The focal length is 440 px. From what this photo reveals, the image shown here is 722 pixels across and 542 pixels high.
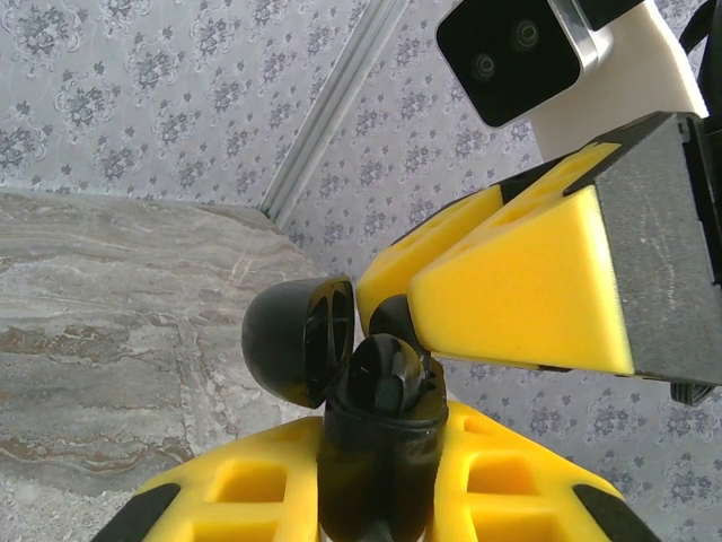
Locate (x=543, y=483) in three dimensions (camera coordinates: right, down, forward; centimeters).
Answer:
(2.5, 2.9, 6.1)

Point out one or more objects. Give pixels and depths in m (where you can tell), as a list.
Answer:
- charging case (379, 452): 0.064 m
- earbud (390, 321)

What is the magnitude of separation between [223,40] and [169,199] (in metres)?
0.244

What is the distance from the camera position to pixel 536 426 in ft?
2.120

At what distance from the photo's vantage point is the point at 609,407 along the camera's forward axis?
0.595m

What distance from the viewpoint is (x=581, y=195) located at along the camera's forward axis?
0.079m

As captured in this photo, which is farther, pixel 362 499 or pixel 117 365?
pixel 117 365

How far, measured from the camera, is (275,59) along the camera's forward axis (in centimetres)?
65.0

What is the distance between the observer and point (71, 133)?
1.648 feet

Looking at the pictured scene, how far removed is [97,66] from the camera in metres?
0.478

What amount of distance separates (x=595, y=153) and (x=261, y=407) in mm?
380

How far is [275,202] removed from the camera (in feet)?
2.775

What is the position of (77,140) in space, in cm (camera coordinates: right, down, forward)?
(-32.9, -15.2, 51.1)

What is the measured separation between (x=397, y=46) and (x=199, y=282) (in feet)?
1.631

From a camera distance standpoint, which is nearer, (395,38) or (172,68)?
(172,68)

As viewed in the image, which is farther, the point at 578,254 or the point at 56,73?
the point at 56,73

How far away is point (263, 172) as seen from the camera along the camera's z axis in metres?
0.788

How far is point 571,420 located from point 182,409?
0.525 m
